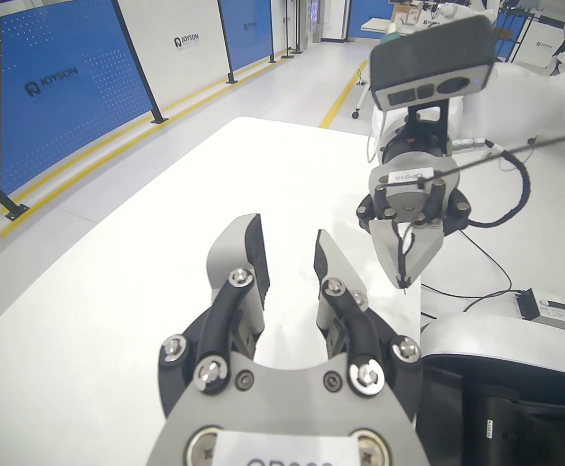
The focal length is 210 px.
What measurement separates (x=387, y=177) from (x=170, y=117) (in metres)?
2.756

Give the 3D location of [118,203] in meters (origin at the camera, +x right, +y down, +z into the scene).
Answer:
(-1.173, -0.205, 1.410)

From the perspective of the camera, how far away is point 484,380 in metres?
0.496

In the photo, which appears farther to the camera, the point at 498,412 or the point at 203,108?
the point at 203,108

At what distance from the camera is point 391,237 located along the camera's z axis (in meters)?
0.152

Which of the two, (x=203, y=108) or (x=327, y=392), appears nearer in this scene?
(x=327, y=392)

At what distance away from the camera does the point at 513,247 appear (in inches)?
41.89

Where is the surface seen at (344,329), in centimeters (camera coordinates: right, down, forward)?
(1.9, 3.3, 7.2)

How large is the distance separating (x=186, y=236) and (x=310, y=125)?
2.012 meters

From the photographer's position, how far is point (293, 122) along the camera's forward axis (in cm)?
210.2

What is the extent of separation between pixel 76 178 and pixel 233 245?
89.73 inches

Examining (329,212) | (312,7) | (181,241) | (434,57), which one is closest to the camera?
(434,57)

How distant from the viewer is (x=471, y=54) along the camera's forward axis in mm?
98

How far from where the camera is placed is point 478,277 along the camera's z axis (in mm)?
975

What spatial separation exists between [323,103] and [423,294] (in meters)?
2.313

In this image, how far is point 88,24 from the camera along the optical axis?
134.8 cm

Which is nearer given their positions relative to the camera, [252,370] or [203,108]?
[252,370]

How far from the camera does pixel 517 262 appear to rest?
3.303 feet

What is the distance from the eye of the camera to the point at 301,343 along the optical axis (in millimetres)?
271

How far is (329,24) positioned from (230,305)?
6.195 meters

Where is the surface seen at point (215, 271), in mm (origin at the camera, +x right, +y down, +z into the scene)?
(-30, 16, 88)

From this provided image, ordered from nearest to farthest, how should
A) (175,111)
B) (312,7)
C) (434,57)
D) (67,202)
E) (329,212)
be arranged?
1. (434,57)
2. (329,212)
3. (67,202)
4. (175,111)
5. (312,7)

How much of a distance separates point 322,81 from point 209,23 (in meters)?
1.565
